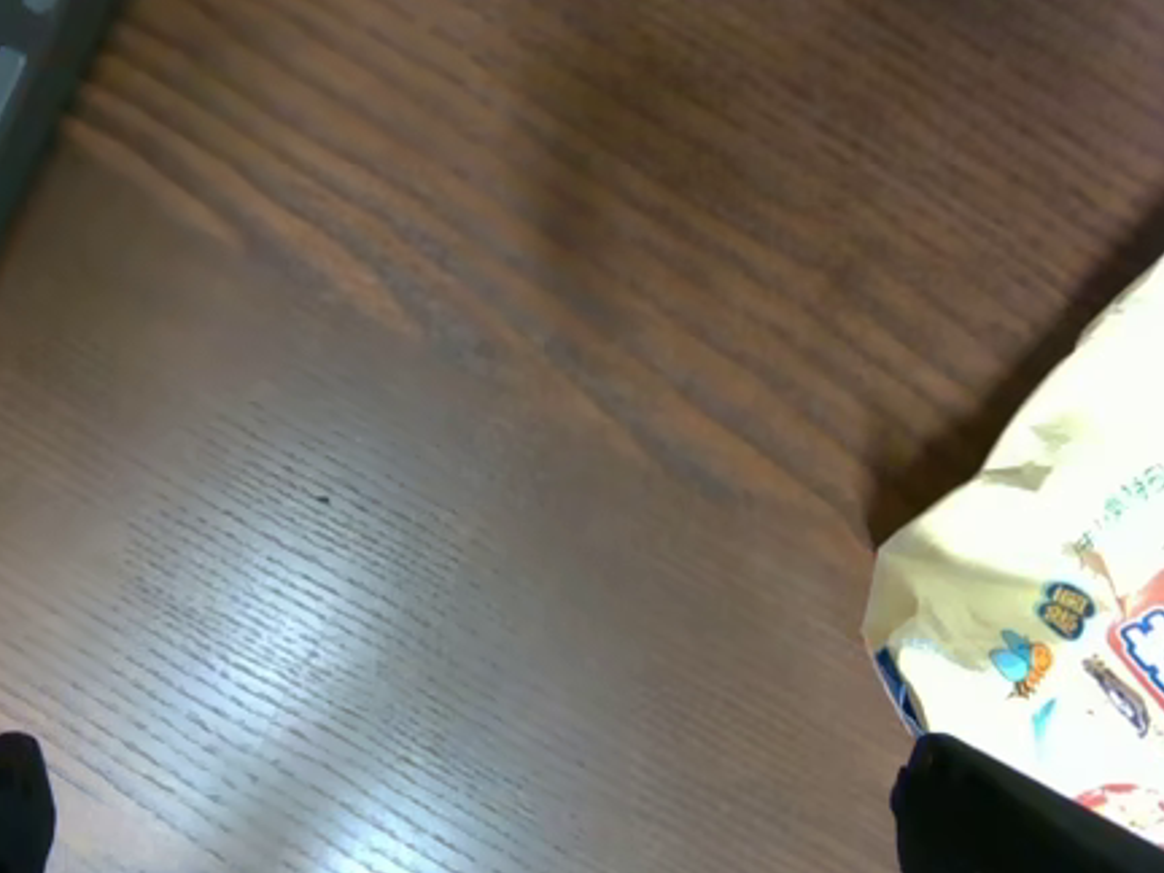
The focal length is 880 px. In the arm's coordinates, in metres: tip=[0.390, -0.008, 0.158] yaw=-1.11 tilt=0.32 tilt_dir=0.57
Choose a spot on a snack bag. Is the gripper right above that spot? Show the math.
Snack bag: pixel (1095, 607)
Going straight down, the gripper lands at: (481, 516)
Error right in the image ≈ 0.155 m
Error up in the image ≈ -0.014 m
Image right, in the arm's axes = (cos(yaw), sin(yaw)) = (cos(-1.11), sin(-1.11)) = (0.445, -0.896)
Image up, in the arm's axes = (-sin(yaw), cos(yaw)) = (0.896, 0.445)
Move = error right × image right + error up × image up = 0.155 × (0.445, -0.896) + (-0.014) × (0.896, 0.445) = (0.056, -0.145) m
Goal = tip + move = (0.390, -0.008) + (0.056, -0.145) = (0.446, -0.153) m
Distance to move = √(0.056² + (-0.145)²) = 0.155 m
Lined up (within 0.02 m)? 0.155 ≥ 0.02, so no
